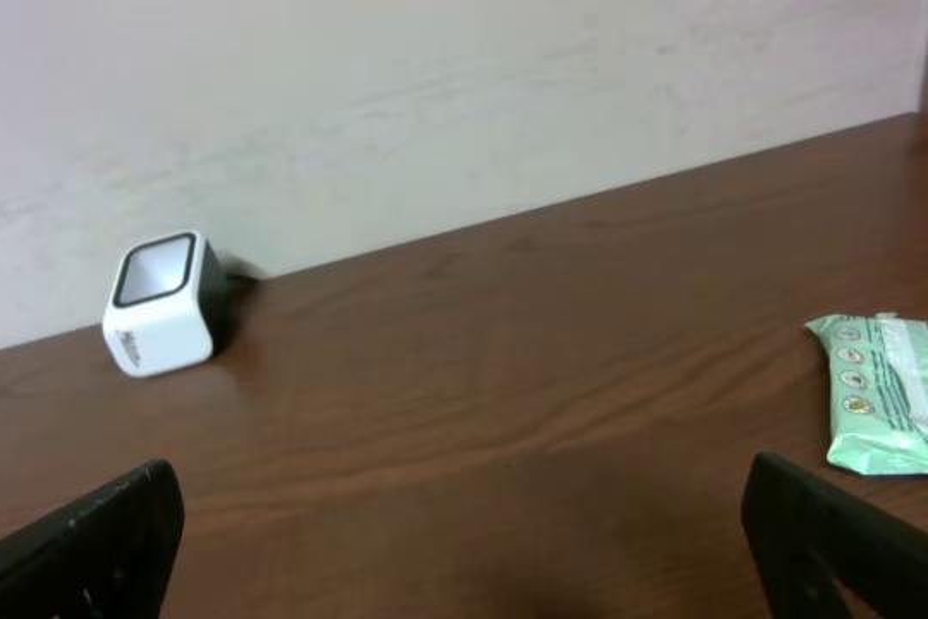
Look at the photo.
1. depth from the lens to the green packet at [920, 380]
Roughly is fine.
27 centimetres
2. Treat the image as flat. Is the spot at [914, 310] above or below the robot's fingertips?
above
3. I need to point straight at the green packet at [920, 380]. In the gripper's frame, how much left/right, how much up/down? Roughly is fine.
23 centimetres right, 8 centimetres down
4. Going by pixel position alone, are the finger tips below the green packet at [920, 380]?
yes
